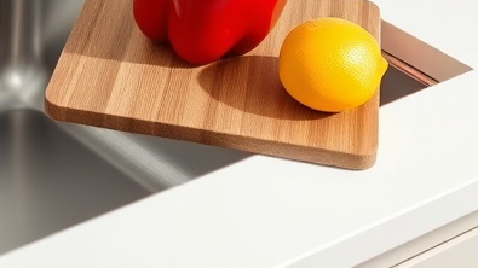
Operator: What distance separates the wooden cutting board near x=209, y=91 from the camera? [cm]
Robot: 111.5 cm
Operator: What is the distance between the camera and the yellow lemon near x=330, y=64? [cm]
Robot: 105.2 cm
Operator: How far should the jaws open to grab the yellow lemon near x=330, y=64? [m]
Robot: 0.061 m
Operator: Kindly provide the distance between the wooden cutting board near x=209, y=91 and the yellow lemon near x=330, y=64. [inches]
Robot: 3.5 in
